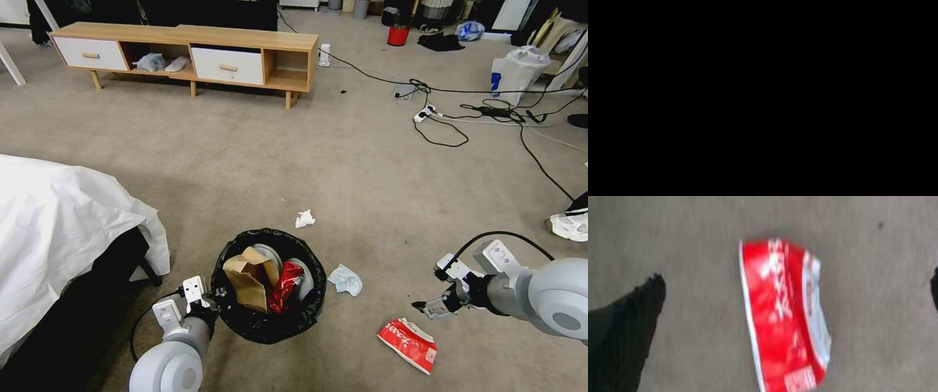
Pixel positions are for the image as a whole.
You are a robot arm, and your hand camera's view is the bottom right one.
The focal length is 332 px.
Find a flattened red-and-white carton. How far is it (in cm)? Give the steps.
Location: (784, 321)
Endpoints: (748, 326), (824, 315)
Span in the image = √((824 − 748)² + (326 − 315)²) = 77 px
Physical span ≈ 10.0 cm
Distance from the camera = focal length × physical span ÷ span in the image = 332 × 10.0 ÷ 77 = 43.1 cm
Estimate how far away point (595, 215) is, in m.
0.417
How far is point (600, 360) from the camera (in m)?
0.089
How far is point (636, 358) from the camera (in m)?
0.110
